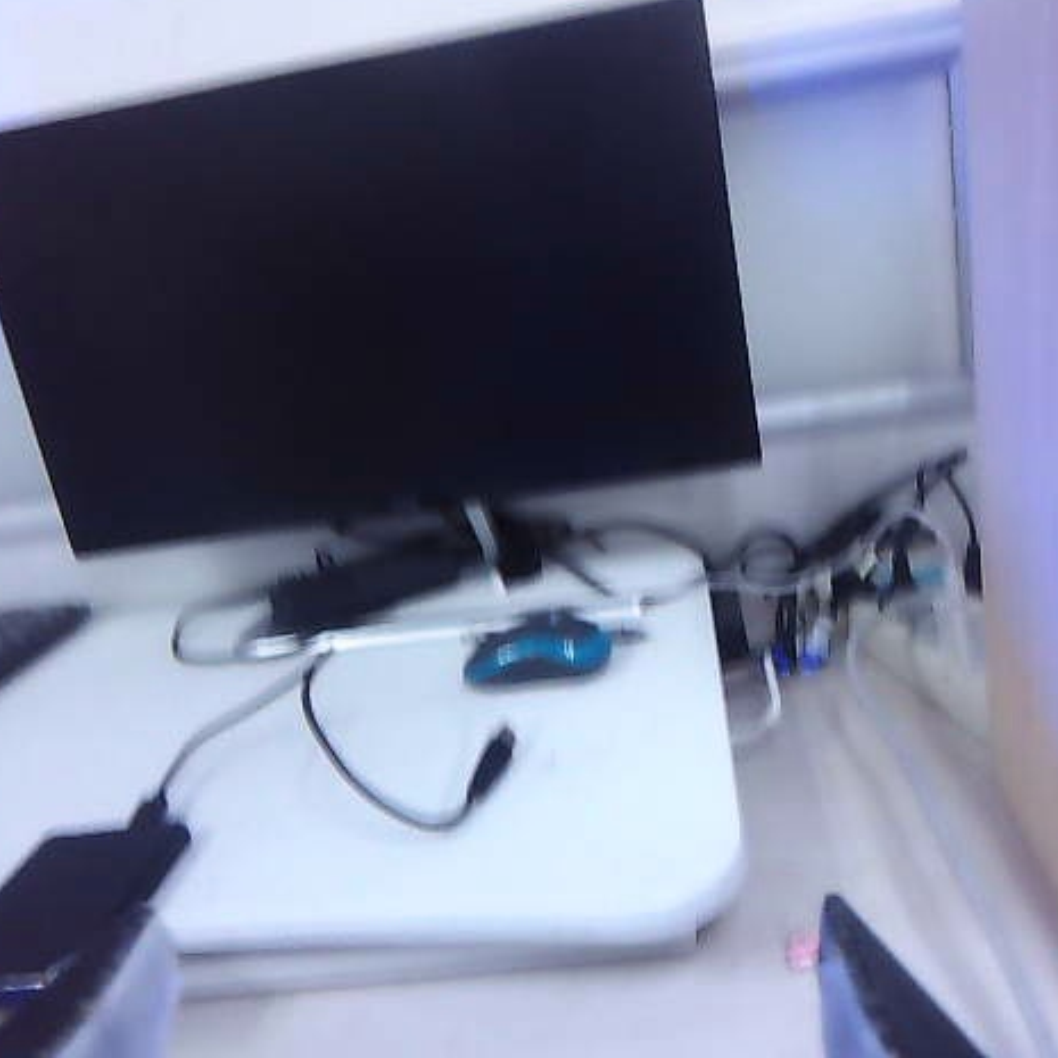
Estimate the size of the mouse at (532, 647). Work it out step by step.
True span ≈ 9.2 cm
Edges: (469, 655), (611, 638)
Span in pixels = sqrt((611 - 469)^2 + (655 - 638)^2) = 143 px
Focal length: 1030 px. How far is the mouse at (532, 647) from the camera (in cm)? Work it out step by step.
Depth = focal length * true span / span in pixels = 1030 * 9.2 / 143 = 66.3 cm
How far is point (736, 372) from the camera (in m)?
0.724
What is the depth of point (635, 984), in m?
0.477
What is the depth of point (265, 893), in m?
0.492
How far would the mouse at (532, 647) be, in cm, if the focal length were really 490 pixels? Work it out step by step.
Depth = focal length * true span / span in pixels = 490 * 9.2 / 143 = 31.5 cm
